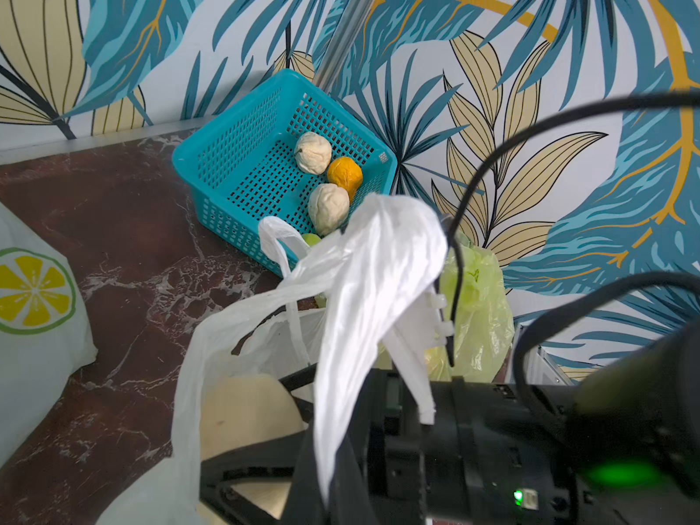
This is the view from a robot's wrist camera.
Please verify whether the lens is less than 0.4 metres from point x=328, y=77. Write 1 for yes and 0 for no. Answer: 0
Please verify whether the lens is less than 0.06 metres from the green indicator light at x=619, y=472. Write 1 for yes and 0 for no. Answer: 0
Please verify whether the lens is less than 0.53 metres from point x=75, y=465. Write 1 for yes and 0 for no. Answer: 1
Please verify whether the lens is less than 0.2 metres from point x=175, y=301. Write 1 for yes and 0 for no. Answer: 0
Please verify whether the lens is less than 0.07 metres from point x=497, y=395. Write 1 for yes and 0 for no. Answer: 0
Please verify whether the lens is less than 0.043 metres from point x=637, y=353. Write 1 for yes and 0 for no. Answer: 0
